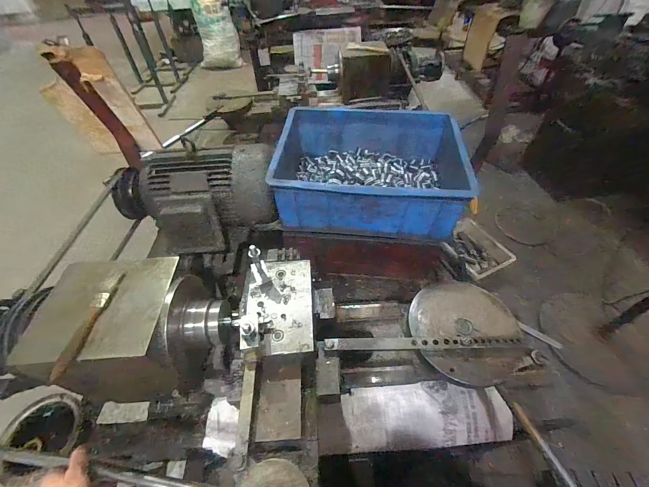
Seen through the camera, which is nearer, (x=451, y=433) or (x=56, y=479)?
(x=56, y=479)

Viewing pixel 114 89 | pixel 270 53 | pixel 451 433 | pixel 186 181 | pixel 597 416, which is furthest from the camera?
pixel 270 53

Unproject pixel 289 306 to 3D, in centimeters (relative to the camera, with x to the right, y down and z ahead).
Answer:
(-6.1, 11.0, 50.5)

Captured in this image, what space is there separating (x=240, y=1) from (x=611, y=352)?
124.63 inches

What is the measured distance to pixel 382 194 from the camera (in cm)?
58.4

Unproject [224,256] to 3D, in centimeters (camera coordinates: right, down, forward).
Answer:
(-25.0, 3.3, 72.6)

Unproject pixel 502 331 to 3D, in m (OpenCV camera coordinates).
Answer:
(0.312, 0.155, 0.509)

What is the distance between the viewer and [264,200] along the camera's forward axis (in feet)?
2.185

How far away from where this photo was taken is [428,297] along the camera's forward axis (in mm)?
564

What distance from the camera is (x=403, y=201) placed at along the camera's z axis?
1.918 ft

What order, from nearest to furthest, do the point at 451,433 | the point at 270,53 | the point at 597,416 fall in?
the point at 451,433 → the point at 597,416 → the point at 270,53

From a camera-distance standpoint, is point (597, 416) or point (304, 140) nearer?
point (304, 140)

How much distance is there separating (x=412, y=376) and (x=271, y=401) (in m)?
0.237

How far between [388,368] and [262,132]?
3.639 ft

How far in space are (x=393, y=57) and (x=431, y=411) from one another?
117.1 cm

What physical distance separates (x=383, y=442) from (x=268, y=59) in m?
2.710

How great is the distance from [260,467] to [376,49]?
1321mm

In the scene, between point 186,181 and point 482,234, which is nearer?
point 186,181

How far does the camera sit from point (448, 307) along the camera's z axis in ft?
1.815

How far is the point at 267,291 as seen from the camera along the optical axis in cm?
52.4

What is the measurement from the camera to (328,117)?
78.8 centimetres

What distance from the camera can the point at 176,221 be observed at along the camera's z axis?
2.060ft

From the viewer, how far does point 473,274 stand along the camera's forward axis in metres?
0.730
